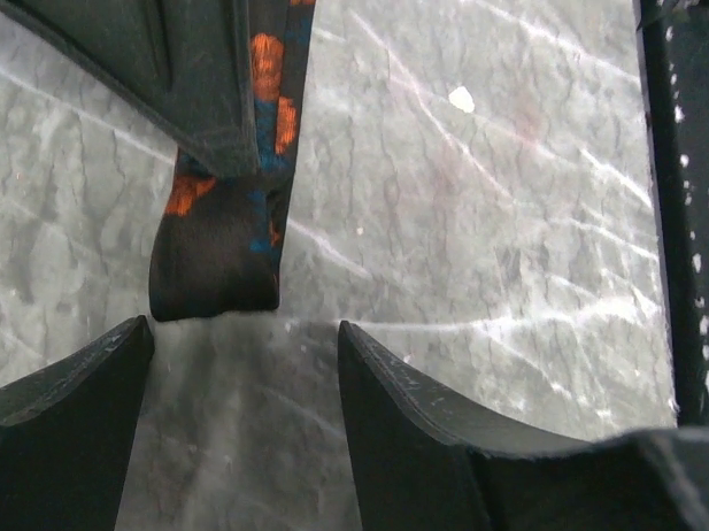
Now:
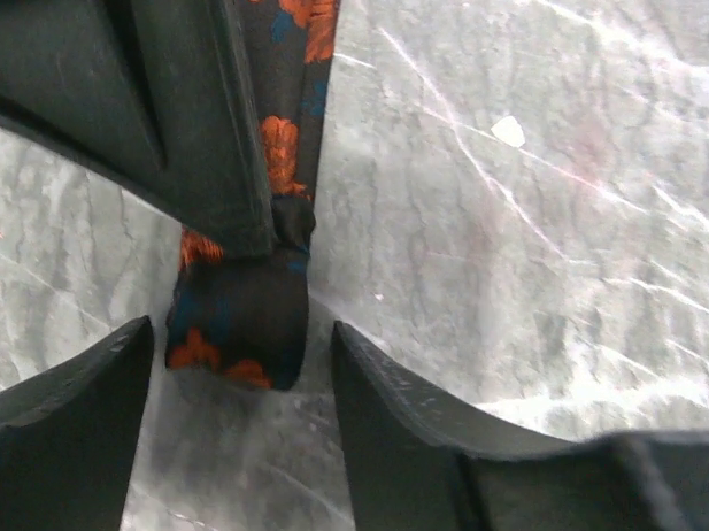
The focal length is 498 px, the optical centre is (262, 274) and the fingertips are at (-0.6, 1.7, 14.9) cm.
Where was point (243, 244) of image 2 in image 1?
[231, 166]
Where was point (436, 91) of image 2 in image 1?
[400, 64]
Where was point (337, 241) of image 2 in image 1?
[320, 183]
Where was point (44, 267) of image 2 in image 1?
[32, 200]
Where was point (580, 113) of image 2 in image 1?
[517, 88]
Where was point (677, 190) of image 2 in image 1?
[596, 150]
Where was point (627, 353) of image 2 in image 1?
[571, 279]
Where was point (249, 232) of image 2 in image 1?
[238, 154]
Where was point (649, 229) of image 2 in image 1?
[578, 180]
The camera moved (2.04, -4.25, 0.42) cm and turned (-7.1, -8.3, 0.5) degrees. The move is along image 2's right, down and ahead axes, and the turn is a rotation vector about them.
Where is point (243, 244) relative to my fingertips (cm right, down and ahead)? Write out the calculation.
Same point in image 1: (231, 166)
Lens distortion: small
Without the rotation = (231, 166) rotated by (7.1, 8.3, -0.5) degrees = (302, 99)
Disparity in y = 99 - 244 = -145 px
Pixels from centre = 99 - 274 = -175 px
Depth = (focal length * move down - pixels from centre * move ahead) / disparity = (498 * (-4.25) - (-175) * 0.42) / (-145) = (-2116.5 - (-73.5)) / (-145) = -2043 / (-145) = 14.1 cm
Right of the camera = (x - centre x) * depth / focal length = (243 - 262) * 14.1 / 498 = -0.5 cm
Down from the camera = (y - centre y) * depth / focal length = (244 - 274) * 14.1 / 498 = -0.8 cm
Offset = (right, down, depth) - fingertips = (-0.5, -0.8, 14.1) - (-0.6, 1.7, 14.9) = (0.1, -2.5, -0.8) cm
Is that point where the fingertips would close? no
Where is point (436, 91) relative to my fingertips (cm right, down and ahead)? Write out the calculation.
Same point in image 1: (400, 64)
Lens distortion: small
Without the rotation = (400, 64) rotated by (7.1, 8.3, -0.5) degrees = (491, -29)
Disparity in y = -29 - 91 = -120 px
Pixels from centre = -29 - 274 = -303 px
Depth = (focal length * move down - pixels from centre * move ahead) / disparity = (498 * (-4.25) - (-303) * 0.42) / (-120) = (-2116.5 - (-127.26)) / (-120) = -1989.24 / (-120) = 16.6 cm
Right of the camera = (x - centre x) * depth / focal length = (436 - 262) * 16.6 / 498 = 5.8 cm
Down from the camera = (y - centre y) * depth / focal length = (91 - 274) * 16.6 / 498 = -6.1 cm
Offset = (right, down, depth) - fingertips = (5.8, -6.1, 16.6) - (-0.6, 1.7, 14.9) = (6.4, -7.8, 1.7) cm
Is that point where the fingertips would close? no
